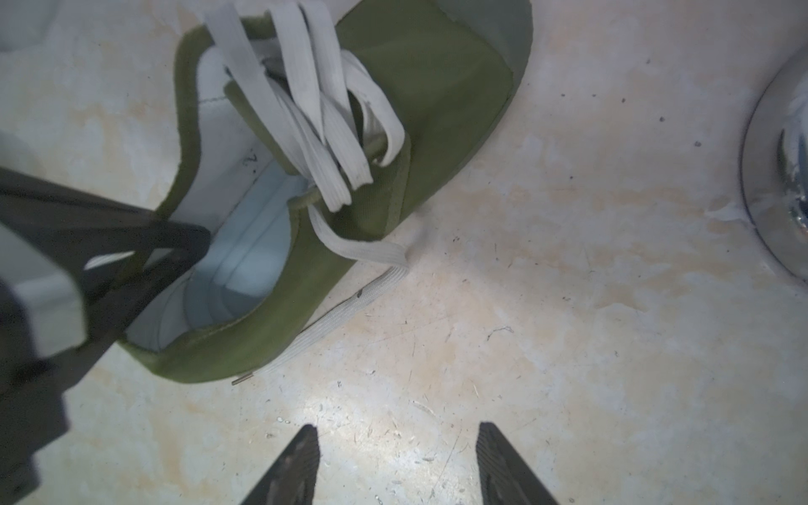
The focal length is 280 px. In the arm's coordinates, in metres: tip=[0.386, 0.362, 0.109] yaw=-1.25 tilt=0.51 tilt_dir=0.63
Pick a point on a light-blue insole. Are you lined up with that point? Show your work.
Light-blue insole: pixel (245, 245)
Where the gripper would land: (425, 349)
Gap right in the image ≈ -0.095 m
Gap up in the image ≈ 0.061 m
Image right, in the arm's axes = (cos(yaw), sin(yaw)) = (cos(-1.25), sin(-1.25)) = (0.315, -0.949)
Image up, in the arm's axes = (-sin(yaw), cos(yaw)) = (0.949, 0.315)
Move = gap right * image right + gap up * image up = -0.095 * (0.315, -0.949) + 0.061 * (0.949, 0.315) = (0.028, 0.109) m
Goal = tip + move = (0.386, 0.362) + (0.028, 0.109) = (0.414, 0.471) m
Distance to move = sqrt(0.028^2 + 0.109^2) = 0.113 m
Lined up (within 0.02 m)? 0.113 >= 0.02, so no
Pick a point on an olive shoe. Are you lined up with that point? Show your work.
Olive shoe: pixel (421, 88)
Where the gripper would land: (425, 349)
Gap right in the image ≈ 0.002 m
Gap up in the image ≈ 0.130 m
Image right, in the arm's axes = (cos(yaw), sin(yaw)) = (cos(-1.25), sin(-1.25)) = (0.315, -0.949)
Image up, in the arm's axes = (-sin(yaw), cos(yaw)) = (0.949, 0.315)
Move = gap right * image right + gap up * image up = 0.002 * (0.315, -0.949) + 0.130 * (0.949, 0.315) = (0.124, 0.039) m
Goal = tip + move = (0.386, 0.362) + (0.124, 0.039) = (0.510, 0.401) m
Distance to move = sqrt(0.124^2 + 0.039^2) = 0.130 m
Lined up (within 0.02 m)? 0.130 >= 0.02, so no
